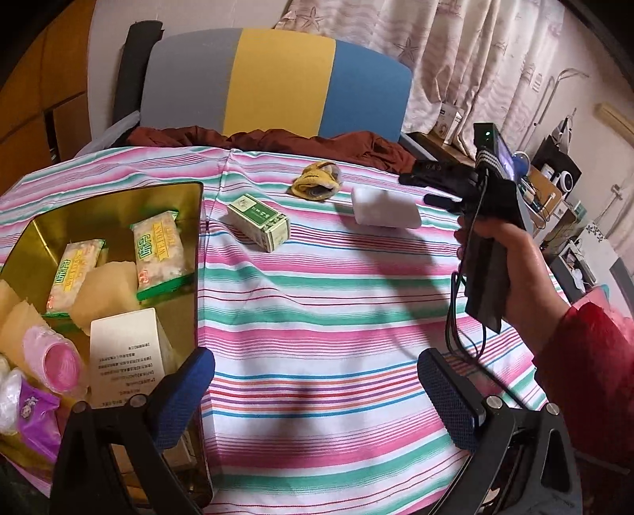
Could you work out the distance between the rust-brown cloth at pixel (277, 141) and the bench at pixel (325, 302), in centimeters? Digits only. 37.1
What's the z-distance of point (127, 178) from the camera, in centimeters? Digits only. 28.4
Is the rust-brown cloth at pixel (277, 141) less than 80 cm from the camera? Yes.
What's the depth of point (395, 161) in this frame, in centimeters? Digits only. 66.8
